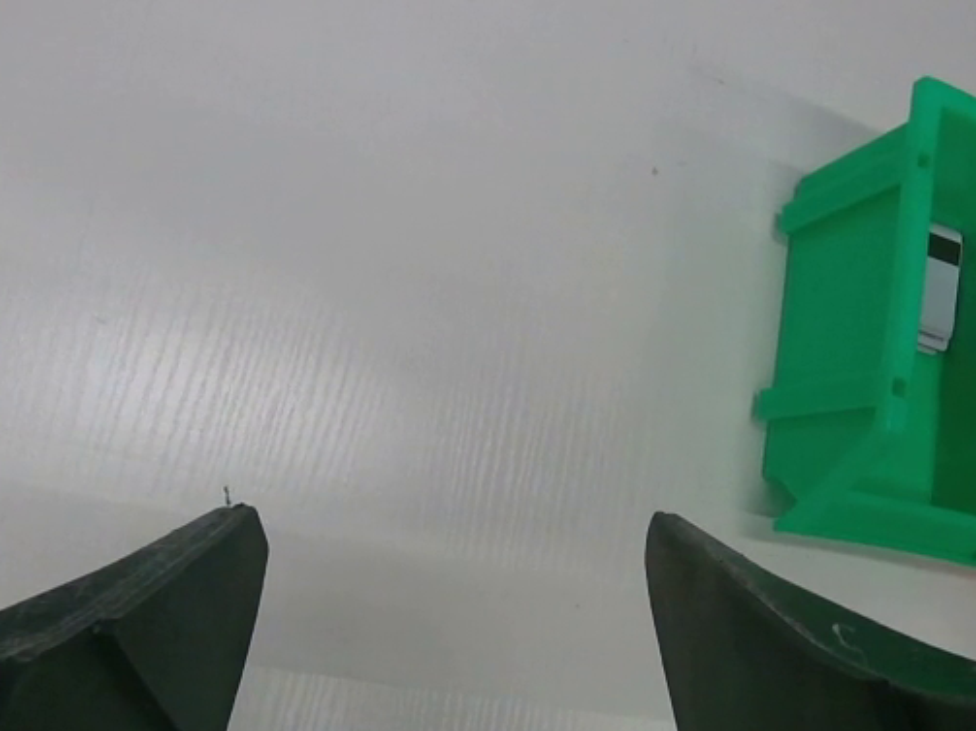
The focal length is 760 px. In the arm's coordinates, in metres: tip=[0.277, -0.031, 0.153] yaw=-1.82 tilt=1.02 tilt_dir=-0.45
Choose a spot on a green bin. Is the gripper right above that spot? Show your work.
Green bin: pixel (947, 454)
Spot straight below the gripper: (347, 514)
Error right in the picture ≈ 0.291 m
Error up in the picture ≈ 0.031 m
Picture right, in the arm's axes = (cos(yaw), sin(yaw)) = (cos(-1.82), sin(-1.82)) = (-0.247, -0.969)
Picture up, in the arm's axes = (-sin(yaw), cos(yaw)) = (0.969, -0.247)
Move = error right × picture right + error up × picture up = 0.291 × (-0.247, -0.969) + 0.031 × (0.969, -0.247) = (-0.042, -0.290) m
Target = tip + move = (0.277, -0.031) + (-0.042, -0.290) = (0.235, -0.321) m
Distance to move = √((-0.042)² + (-0.290)²) = 0.293 m
Lined up (within 0.02 m)? 0.293 ≥ 0.02, so no
